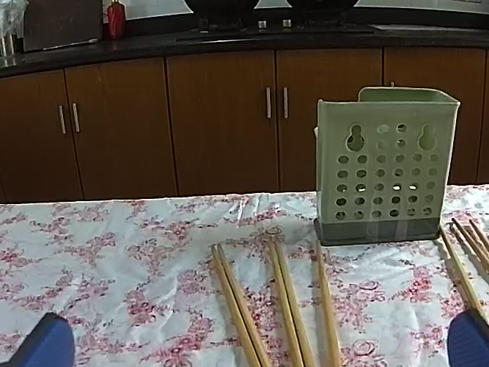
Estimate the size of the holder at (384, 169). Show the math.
Physical span ~ 15.5 cm
Opposite edges: (387, 88), (387, 241)
Apparent span = 241 - 88 = 153 px
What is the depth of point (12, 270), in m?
0.403
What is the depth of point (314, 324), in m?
0.330
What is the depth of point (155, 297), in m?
0.365
